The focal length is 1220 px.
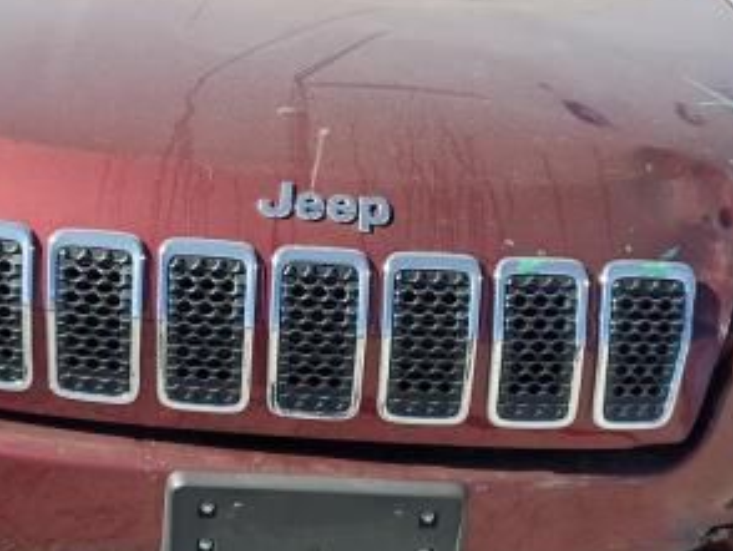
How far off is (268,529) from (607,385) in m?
0.53

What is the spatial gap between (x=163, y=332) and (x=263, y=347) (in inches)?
5.6

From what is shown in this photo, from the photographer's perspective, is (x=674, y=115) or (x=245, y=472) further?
(x=674, y=115)

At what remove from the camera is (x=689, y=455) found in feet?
6.06

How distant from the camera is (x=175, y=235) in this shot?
170 cm

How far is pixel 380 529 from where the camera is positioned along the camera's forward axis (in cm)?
175

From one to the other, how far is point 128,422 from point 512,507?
1.85 ft

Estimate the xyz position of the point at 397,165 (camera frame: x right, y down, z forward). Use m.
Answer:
(0.05, -0.16, 1.83)

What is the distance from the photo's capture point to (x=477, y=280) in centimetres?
173

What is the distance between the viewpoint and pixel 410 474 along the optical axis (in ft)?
5.76

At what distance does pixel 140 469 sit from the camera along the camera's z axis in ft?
5.64

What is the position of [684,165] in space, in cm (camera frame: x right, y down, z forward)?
(50, -17, 194)

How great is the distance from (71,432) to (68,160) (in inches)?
15.5

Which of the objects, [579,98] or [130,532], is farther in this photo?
[579,98]

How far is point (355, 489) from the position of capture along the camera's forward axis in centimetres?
172

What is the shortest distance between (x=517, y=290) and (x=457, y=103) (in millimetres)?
426

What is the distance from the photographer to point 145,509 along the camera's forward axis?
1.73 metres

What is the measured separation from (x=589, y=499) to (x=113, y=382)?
705mm

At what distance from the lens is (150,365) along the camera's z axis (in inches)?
67.6

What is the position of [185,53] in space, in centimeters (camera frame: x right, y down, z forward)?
(-32, -39, 213)
